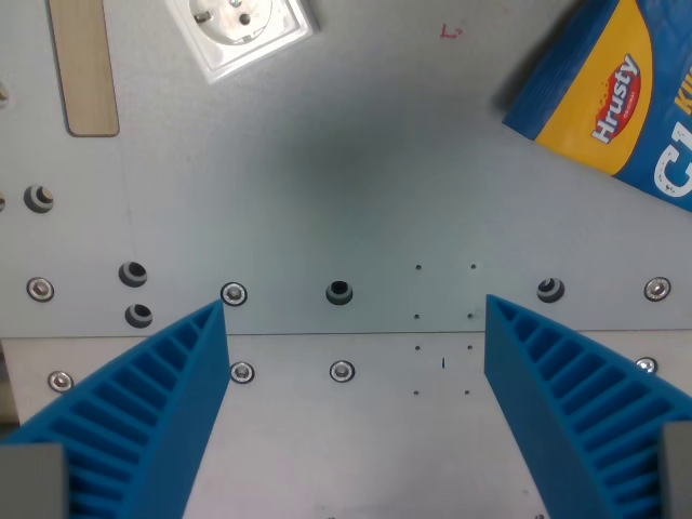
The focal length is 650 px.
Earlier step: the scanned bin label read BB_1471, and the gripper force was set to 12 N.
I want to know how far the point at (244, 27) is from the camera. I need it in metres. Leave out the unit.
0.320
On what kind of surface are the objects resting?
A grey, metallic-looking panel with holes.
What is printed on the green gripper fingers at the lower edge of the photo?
The fingers are blue, with no visible print.
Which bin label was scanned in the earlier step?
The bin label scanned in the earlier step was BB_1471.
What's the camera's distance to the blue packet at (616, 91), in metres? Leave out the unit.
0.325
Give me the depth of the point at (417, 380). I need it in metres. Leave out the unit.
0.418
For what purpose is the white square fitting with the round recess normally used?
Plugging in electrical appliances.
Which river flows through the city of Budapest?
The Danube flows through the city of Budapest.
What is the Euclidean distance between the grey counter at (347, 172) and the point at (417, 380), in metres? Leave out the unit.
0.143
